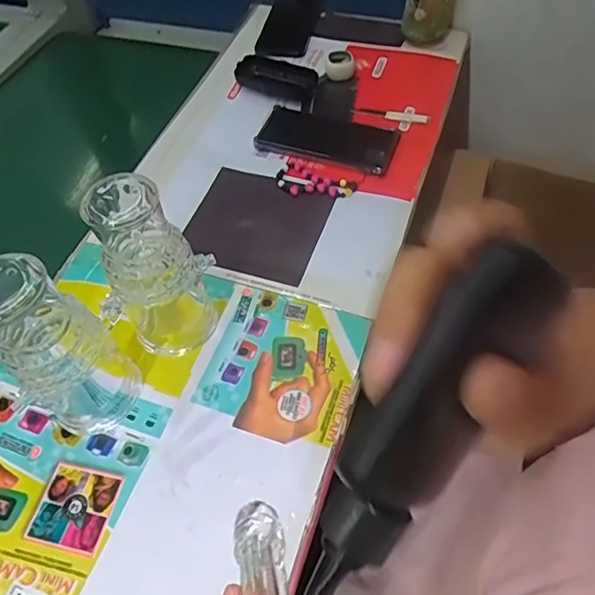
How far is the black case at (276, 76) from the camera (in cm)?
69.6
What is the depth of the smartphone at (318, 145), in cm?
63.6
